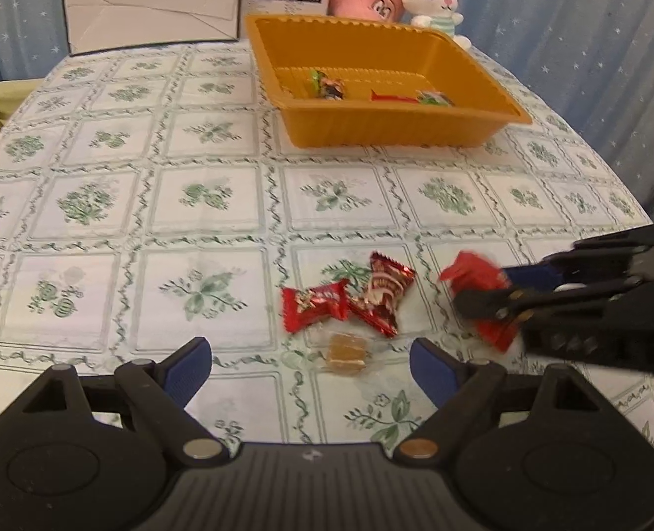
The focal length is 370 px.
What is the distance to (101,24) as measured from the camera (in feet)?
1.236

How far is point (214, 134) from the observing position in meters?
0.311

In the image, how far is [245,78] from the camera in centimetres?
38.5

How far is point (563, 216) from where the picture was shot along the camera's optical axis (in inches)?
13.03

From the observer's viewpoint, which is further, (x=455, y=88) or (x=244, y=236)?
(x=455, y=88)

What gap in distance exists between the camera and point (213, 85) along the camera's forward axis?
1.199 ft

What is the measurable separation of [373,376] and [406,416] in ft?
0.099

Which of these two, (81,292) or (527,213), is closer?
(81,292)

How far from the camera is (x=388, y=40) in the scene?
407 millimetres

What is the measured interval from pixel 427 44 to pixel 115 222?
436 millimetres

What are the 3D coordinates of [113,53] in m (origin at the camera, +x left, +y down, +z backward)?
(0.311, -0.310, -0.409)

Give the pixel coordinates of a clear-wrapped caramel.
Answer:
(347, 352)

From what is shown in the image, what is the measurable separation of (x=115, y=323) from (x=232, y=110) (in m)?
0.244

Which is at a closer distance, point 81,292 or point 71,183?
point 81,292

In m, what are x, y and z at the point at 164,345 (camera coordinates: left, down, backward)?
(0.091, 0.045, -0.191)

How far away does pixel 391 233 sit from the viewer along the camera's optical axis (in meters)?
0.273

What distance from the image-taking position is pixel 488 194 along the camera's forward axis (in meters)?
0.325

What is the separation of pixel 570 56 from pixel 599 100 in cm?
22.3
